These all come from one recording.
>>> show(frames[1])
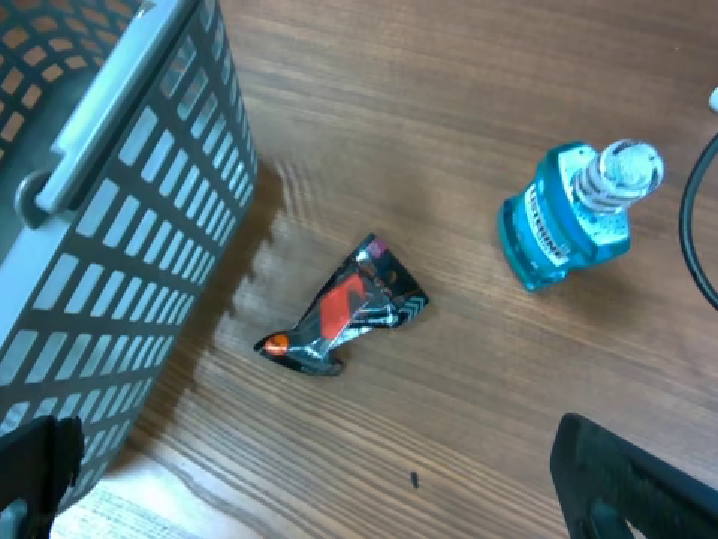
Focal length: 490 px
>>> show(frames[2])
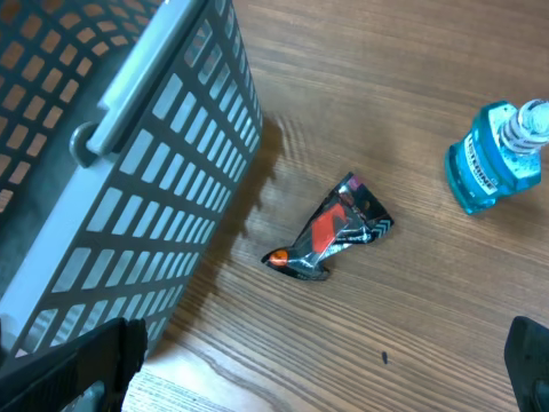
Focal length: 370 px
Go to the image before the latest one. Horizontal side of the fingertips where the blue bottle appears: right
